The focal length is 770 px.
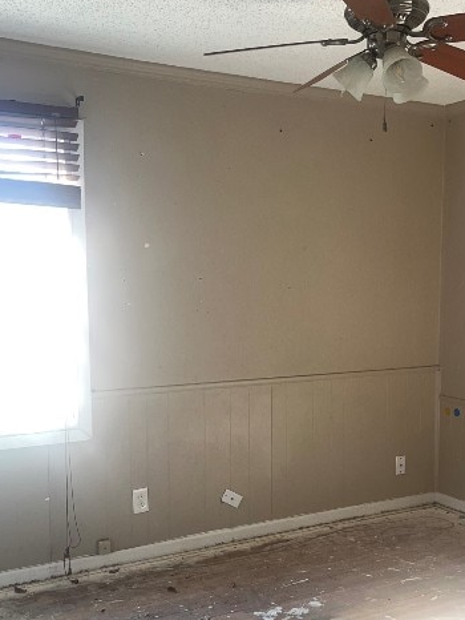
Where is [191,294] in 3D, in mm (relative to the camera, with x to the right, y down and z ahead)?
(-216, -79, 4156)

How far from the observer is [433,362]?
4.96 m

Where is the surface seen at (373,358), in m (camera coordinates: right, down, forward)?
(0.88, 0.30, 4.74)

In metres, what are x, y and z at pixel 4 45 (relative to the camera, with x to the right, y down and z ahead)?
(-1.04, -1.21, 3.68)

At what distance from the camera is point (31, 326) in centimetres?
378

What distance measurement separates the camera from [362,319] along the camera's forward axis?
15.4 ft

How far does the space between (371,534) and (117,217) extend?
7.49 ft

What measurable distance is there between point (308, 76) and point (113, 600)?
2.89 m

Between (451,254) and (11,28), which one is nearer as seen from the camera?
(11,28)

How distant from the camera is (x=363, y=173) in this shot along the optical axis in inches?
184

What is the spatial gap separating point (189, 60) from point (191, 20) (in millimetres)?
598

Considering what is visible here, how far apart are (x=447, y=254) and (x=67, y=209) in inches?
96.4

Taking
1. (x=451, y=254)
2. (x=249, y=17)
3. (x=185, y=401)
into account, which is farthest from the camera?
(x=451, y=254)

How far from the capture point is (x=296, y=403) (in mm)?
4482

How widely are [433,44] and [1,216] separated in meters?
2.13

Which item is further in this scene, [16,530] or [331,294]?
[331,294]

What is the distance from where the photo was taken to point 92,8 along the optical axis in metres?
3.25

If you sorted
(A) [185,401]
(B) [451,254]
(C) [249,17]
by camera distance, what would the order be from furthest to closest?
(B) [451,254] → (A) [185,401] → (C) [249,17]

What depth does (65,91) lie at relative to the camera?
3.83 metres

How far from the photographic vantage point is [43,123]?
147 inches

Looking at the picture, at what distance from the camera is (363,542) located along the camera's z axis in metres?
4.23

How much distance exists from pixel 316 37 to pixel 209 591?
2619 millimetres

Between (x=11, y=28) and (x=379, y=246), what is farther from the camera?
(x=379, y=246)
